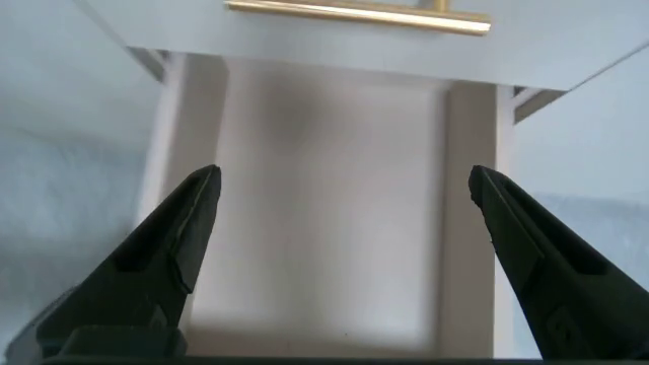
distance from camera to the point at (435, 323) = 43 cm
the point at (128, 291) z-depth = 7 cm
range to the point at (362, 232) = 46 cm
